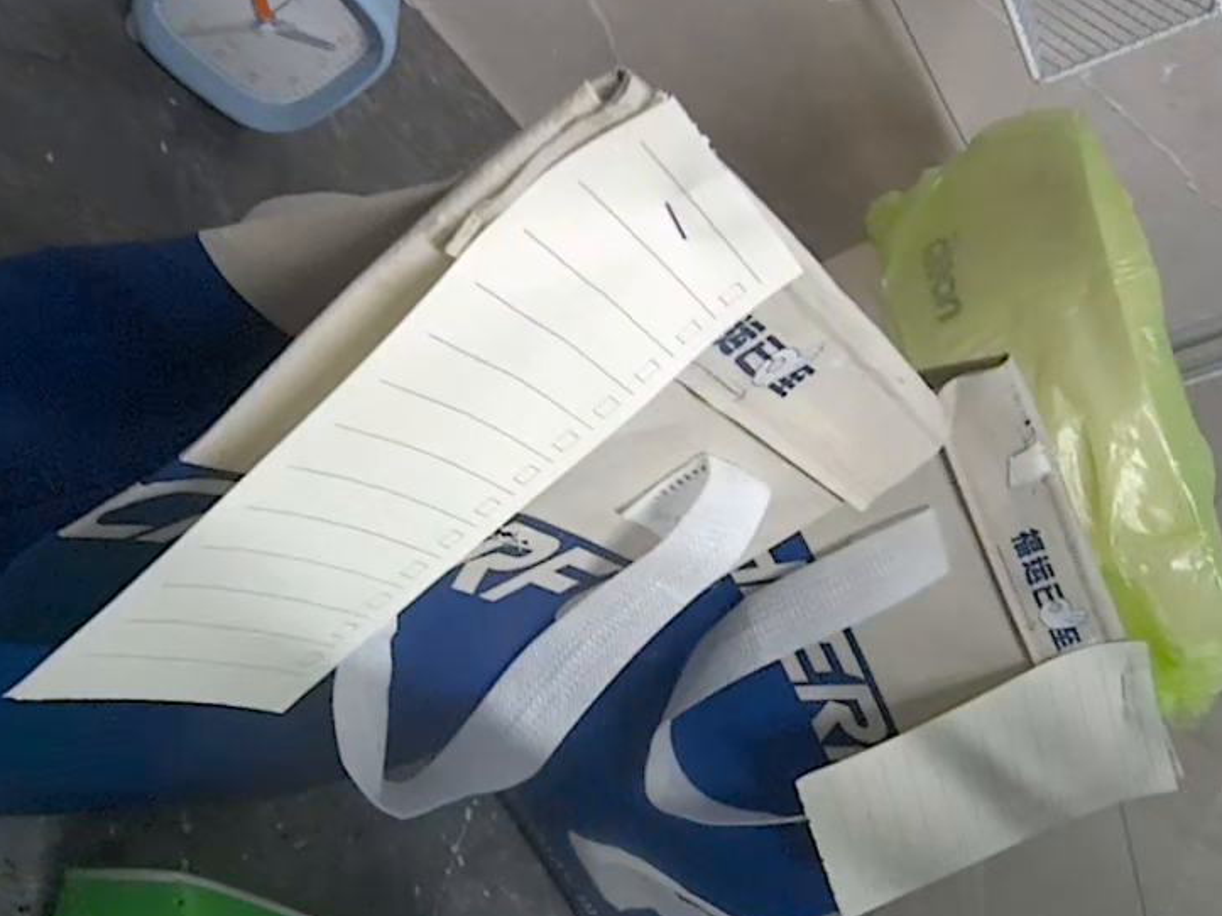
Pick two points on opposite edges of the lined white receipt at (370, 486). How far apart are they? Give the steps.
Physical size ~ 15.6 cm
Edges: (131, 699), (727, 171)
Size in pixels = sqrt((727 - 131)**2 + (699 - 171)**2) = 796 px
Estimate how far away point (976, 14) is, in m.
0.693
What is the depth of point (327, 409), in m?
0.186
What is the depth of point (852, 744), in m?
0.455
